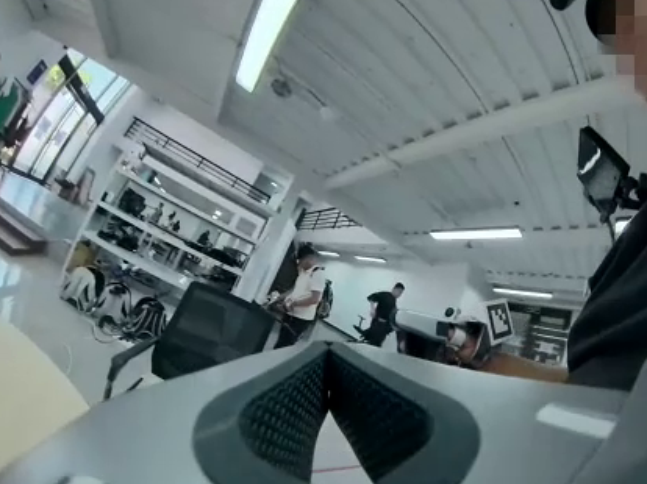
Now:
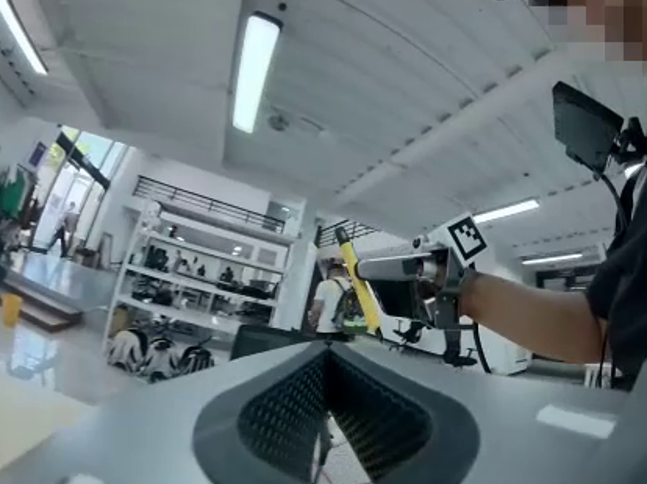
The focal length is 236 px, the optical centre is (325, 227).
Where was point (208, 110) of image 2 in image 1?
[214, 59]
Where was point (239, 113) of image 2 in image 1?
[244, 68]
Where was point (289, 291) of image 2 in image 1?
[258, 263]
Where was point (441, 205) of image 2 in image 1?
[426, 213]
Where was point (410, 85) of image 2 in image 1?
[423, 82]
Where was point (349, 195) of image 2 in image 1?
[338, 182]
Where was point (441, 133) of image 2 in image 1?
[442, 140]
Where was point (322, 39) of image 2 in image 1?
[346, 14]
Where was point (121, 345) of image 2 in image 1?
[76, 281]
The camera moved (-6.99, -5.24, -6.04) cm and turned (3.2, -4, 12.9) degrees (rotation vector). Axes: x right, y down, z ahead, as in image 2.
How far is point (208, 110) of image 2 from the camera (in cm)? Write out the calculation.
Match in image 1: (214, 59)
Lens distortion: too large to triangulate
Depth ~ 234.2 cm
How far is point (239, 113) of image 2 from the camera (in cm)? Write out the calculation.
Match in image 1: (244, 68)
Lens distortion: too large to triangulate
Depth ~ 187.6 cm
